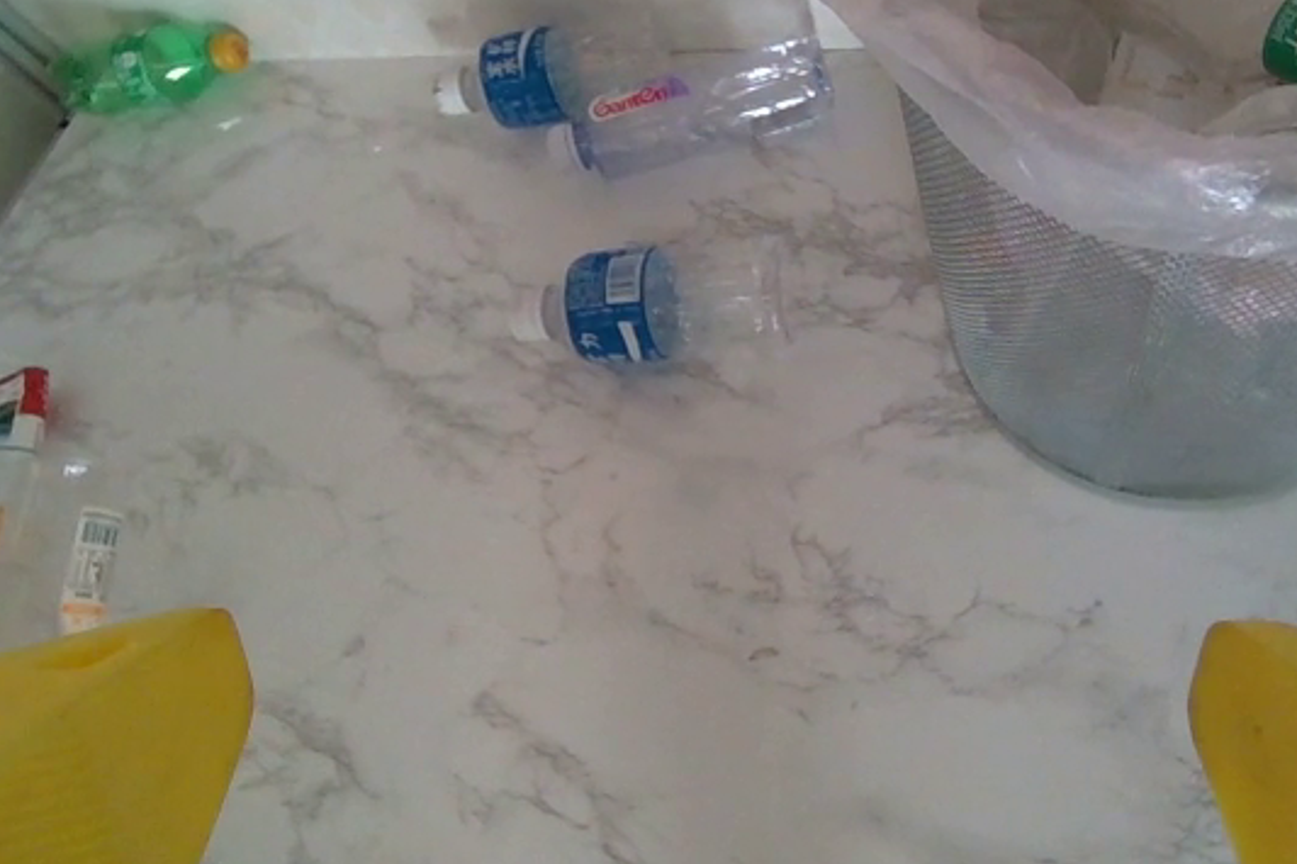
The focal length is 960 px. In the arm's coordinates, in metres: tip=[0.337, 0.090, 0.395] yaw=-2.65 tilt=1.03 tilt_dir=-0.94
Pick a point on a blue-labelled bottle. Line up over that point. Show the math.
Blue-labelled bottle: pixel (670, 300)
Going straight down, the gripper lands at: (923, 862)
Offset right in the picture ≈ -0.107 m
Offset up in the picture ≈ 0.272 m
Picture right, in the arm's axes = (cos(yaw), sin(yaw)) = (cos(-2.65), sin(-2.65)) = (-0.882, -0.472)
Picture up, in the arm's axes = (-sin(yaw), cos(yaw)) = (0.472, -0.882)
Move = offset right × picture right + offset up × picture up = -0.107 × (-0.882, -0.472) + 0.272 × (0.472, -0.882) = (0.223, -0.189) m
Goal = tip + move = (0.337, 0.090) + (0.223, -0.189) = (0.560, -0.099) m
Length of the move = √(0.223² + (-0.189)²) = 0.292 m
Lined up to begin with (within 0.02 m)? 0.292 ≥ 0.02, so no
